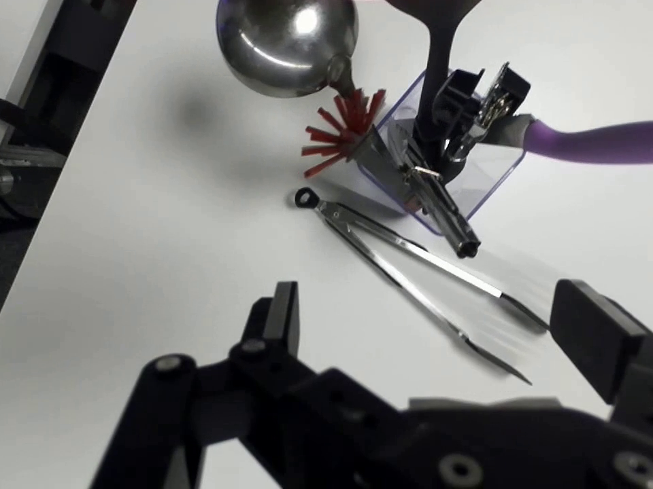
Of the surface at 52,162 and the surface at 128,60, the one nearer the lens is the surface at 128,60.
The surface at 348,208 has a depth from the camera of 528 millimetres.
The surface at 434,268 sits 549 millimetres from the camera.
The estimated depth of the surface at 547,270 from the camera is 549 millimetres.
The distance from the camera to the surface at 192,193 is 540 millimetres.
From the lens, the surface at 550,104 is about 523 millimetres away.
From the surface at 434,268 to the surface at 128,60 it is 419 millimetres.
